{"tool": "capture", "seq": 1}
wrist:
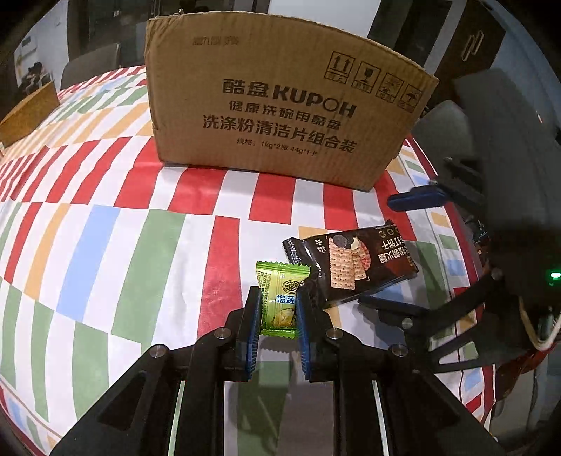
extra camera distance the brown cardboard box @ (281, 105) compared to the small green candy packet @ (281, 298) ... 3.2 centimeters
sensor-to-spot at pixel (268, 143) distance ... 17.7 centimeters
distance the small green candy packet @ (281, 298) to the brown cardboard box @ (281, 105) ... 13.8 centimeters
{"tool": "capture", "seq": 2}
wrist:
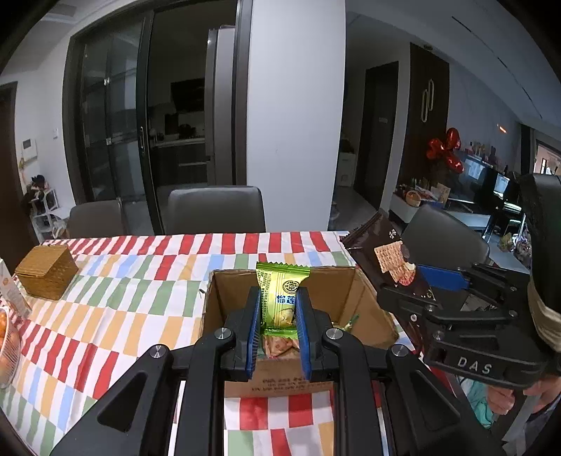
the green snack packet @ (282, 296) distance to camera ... 11.5 centimeters
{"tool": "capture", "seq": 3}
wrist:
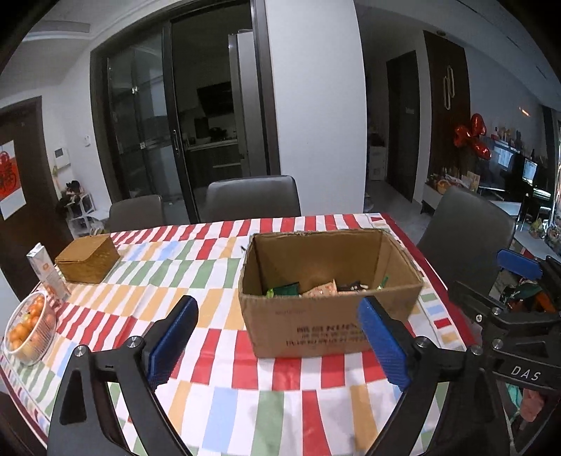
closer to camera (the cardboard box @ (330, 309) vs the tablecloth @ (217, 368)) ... the cardboard box
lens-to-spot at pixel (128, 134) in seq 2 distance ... 117.3 centimeters
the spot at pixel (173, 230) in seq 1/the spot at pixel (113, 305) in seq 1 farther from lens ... the spot at pixel (173, 230) in seq 1
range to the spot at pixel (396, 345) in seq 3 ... 7.3 centimeters
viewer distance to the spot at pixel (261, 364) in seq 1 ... 12.7 centimeters
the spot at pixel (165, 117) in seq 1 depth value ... 14.6 centimeters
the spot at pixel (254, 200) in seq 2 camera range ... 78.1 centimeters
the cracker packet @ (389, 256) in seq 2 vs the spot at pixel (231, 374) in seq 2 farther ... the cracker packet @ (389, 256) in seq 2
